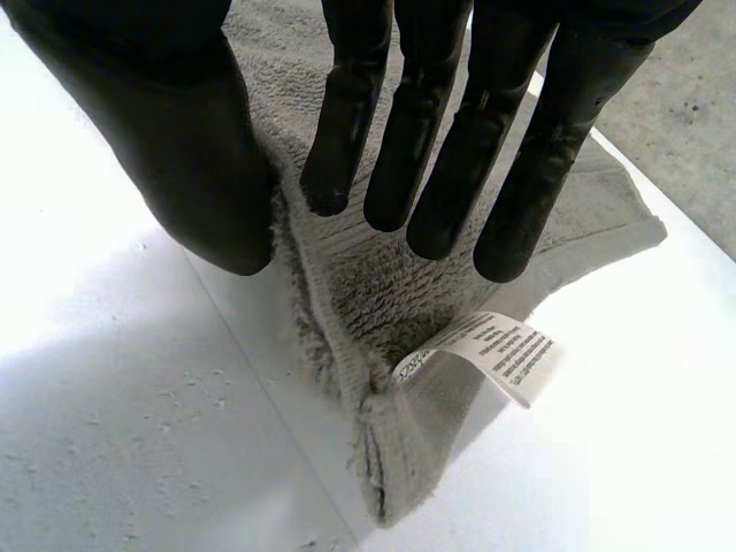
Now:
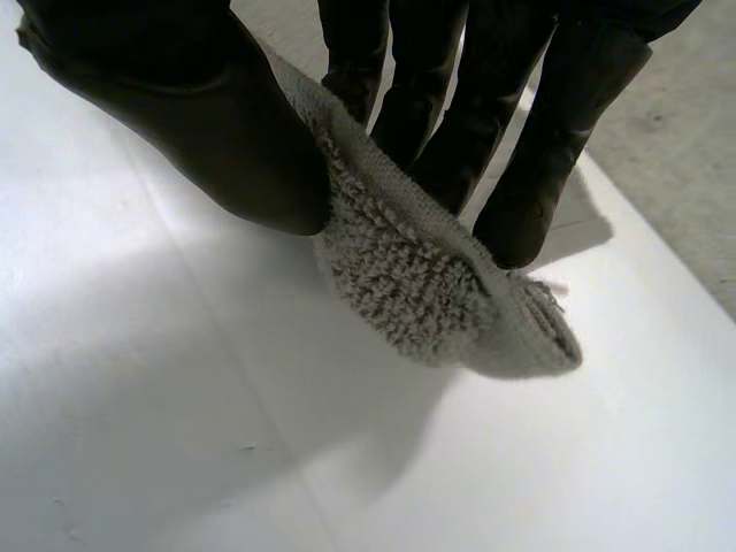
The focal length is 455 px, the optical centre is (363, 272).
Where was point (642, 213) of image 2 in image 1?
[684, 210]
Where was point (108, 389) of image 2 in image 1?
[133, 483]
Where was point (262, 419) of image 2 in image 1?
[323, 500]
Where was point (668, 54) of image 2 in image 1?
[704, 40]
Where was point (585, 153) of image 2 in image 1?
[617, 151]
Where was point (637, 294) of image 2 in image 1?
[699, 300]
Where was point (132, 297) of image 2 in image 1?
[156, 357]
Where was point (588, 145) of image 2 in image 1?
[619, 142]
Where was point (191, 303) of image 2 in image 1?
[227, 358]
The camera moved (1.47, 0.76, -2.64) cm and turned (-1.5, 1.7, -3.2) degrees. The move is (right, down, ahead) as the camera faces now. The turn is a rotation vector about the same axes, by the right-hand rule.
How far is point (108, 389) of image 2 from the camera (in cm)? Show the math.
Same point in image 1: (133, 483)
Lens distortion: small
Without the rotation = (133, 483) rotated by (1.5, -1.7, 3.2) degrees = (107, 458)
Disparity in y = 458 - 389 = 69 px
Pixels from centre = 458 - 272 = 186 px
Depth = (focal length × move down - pixels from centre × move ahead) / disparity = (455 × 0.76 - 186 × (-2.64)) / 69 = (345.8 - (-491.04)) / 69 = 836.84 / 69 = 12.1 cm
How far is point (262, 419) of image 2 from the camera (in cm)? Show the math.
Same point in image 1: (323, 500)
Lens distortion: small
Without the rotation = (323, 500) rotated by (1.5, -1.7, 3.2) degrees = (298, 483)
Disparity in y = 483 - 419 = 64 px
Pixels from centre = 483 - 272 = 211 px
Depth = (focal length × move down - pixels from centre × move ahead) / disparity = (455 × 0.76 - 211 × (-2.64)) / 64 = (345.8 - (-557.04)) / 64 = 902.84 / 64 = 14.1 cm
